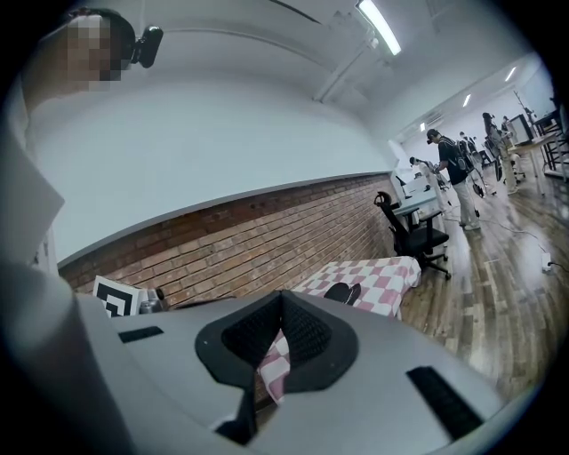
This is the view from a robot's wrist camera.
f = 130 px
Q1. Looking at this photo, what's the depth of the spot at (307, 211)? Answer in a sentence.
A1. The spot at (307, 211) appears at a camera distance of 1.085 meters.

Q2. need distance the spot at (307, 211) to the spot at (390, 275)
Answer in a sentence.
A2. The segment joining the spot at (307, 211) and the spot at (390, 275) has a length of 0.743 meters.

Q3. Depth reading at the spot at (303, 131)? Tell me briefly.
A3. The spot at (303, 131) is at a depth of 1.159 meters.

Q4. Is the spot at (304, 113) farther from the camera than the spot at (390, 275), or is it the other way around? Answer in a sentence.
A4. Ranking the spot at (304, 113) and the spot at (390, 275) by depth, the farther comes out as the spot at (304, 113).

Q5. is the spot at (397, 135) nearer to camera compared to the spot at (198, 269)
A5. no

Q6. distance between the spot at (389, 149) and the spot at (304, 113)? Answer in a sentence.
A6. The spot at (389, 149) and the spot at (304, 113) sit about 2.270 meters from each other.

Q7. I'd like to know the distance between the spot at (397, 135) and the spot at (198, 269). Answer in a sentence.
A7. In the real scene, the spot at (397, 135) and the spot at (198, 269) are separated by 3.702 meters, point to point.

